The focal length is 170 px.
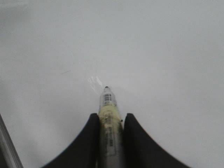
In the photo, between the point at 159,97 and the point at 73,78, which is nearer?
the point at 159,97

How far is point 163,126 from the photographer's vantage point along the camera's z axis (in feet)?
0.611

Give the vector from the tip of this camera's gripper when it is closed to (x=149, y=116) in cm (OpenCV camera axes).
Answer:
(3.9, 0.9, 7.6)

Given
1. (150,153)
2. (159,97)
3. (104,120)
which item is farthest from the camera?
(159,97)

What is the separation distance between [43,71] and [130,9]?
0.148 meters

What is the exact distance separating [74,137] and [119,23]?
0.158m

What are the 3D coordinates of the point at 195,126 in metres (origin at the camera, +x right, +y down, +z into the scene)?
(0.085, 0.048, 0.179)

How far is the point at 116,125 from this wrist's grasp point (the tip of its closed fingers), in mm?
25

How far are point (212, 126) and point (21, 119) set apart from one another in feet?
0.775

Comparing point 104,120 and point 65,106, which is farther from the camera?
point 65,106

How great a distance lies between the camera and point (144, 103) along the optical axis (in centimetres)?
19.9

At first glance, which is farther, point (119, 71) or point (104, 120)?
point (119, 71)

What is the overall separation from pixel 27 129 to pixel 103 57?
0.461 feet

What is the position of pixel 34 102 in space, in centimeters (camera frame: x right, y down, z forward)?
(-10.7, 3.0, 23.6)

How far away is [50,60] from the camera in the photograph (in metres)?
0.241

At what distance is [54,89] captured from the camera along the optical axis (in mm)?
228

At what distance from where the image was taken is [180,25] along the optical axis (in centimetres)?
22.4

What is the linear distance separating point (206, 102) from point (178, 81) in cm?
3.7

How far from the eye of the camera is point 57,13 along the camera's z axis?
26.5 cm

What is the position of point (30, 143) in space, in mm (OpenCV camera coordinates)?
(-107, 82, 225)

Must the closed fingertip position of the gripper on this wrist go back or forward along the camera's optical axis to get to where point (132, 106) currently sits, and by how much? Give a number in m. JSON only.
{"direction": "forward", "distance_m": 0.082}

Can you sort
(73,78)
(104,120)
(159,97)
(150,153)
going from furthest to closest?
(73,78) → (159,97) → (104,120) → (150,153)

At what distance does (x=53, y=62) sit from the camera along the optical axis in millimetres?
238

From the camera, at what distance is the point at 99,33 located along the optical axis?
9.30 inches

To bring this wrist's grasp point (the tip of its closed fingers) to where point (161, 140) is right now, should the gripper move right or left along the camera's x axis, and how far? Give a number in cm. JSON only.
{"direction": "right", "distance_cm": 4.9}

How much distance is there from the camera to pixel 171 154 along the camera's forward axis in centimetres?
17.2

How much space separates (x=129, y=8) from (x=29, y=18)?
0.537ft
